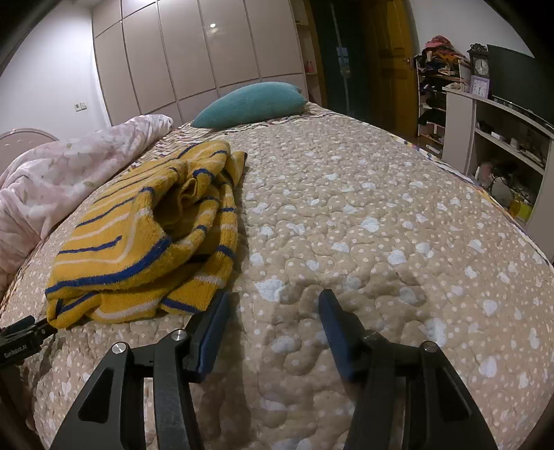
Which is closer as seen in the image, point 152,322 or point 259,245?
point 152,322

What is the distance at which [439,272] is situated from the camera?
4.24 inches

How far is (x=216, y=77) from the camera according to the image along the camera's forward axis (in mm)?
1558

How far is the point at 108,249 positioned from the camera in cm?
12.2

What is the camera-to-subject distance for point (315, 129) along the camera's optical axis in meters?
0.421

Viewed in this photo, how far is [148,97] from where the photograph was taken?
1.545 metres

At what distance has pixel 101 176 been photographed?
0.551 meters

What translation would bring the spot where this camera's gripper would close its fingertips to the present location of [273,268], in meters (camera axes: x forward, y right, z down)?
(0.012, -0.001, -0.017)

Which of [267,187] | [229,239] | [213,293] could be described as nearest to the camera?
[213,293]

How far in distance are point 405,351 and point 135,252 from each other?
0.135m

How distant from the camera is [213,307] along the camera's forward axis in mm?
97

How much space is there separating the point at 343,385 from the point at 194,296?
9.3 centimetres

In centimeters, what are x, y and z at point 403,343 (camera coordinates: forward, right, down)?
(8.3, 6.6, 5.4)

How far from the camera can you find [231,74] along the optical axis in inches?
61.33

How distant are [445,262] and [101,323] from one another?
26.5 centimetres

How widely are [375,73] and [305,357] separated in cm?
335.0

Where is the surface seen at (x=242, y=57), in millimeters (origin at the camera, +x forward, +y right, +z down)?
(1448, -286, -1710)

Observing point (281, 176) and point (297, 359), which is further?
point (281, 176)

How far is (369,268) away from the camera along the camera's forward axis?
125mm

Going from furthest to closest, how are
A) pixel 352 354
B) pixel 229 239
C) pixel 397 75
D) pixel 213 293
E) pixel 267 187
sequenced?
pixel 397 75 → pixel 267 187 → pixel 229 239 → pixel 213 293 → pixel 352 354

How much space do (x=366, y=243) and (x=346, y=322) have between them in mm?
76

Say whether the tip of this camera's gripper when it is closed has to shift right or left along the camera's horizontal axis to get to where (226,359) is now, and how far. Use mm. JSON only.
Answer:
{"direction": "left", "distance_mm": 26}

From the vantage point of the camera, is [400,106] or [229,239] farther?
[400,106]

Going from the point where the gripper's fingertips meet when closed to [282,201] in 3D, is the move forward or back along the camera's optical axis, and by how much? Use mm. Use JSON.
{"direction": "forward", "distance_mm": 75}

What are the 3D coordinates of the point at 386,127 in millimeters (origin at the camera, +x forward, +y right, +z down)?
(2319, 1550, -1517)

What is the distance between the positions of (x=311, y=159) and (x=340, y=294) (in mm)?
218

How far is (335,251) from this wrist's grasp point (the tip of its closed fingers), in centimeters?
5.1
